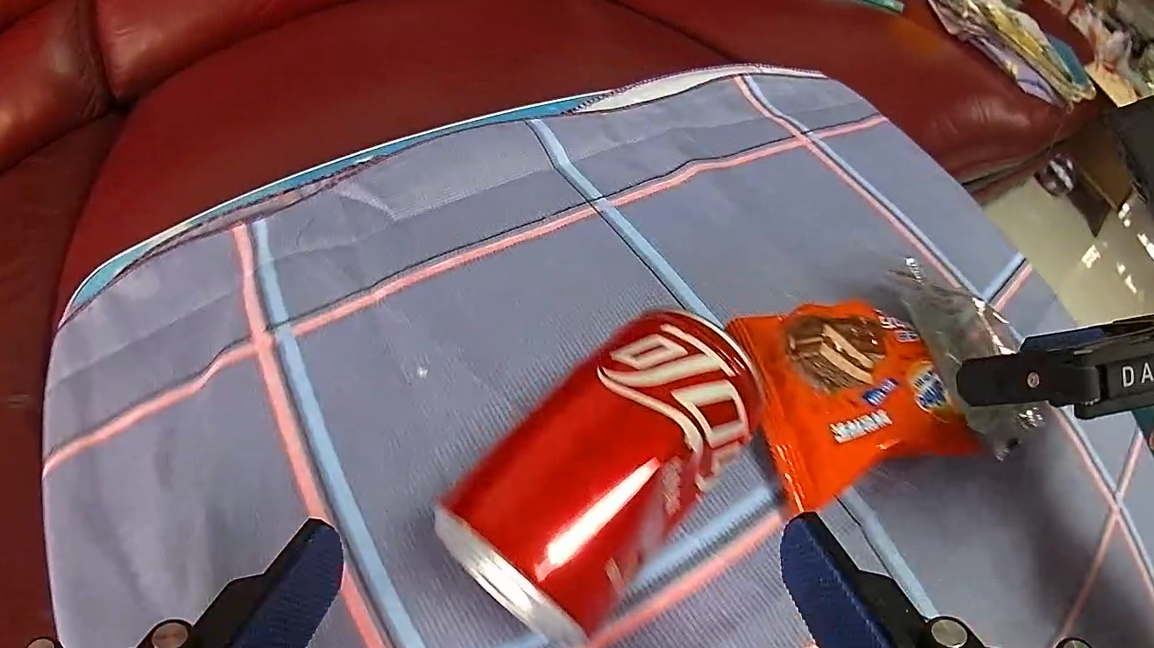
Query: Is the left half of the image free of the orange packet seen at x=854, y=390?
Result: Yes
Query: To keep the part of the blue checked cloth seen at x=329, y=342 in the shot while discarding one half, left or right, which half goes?
Result: Right
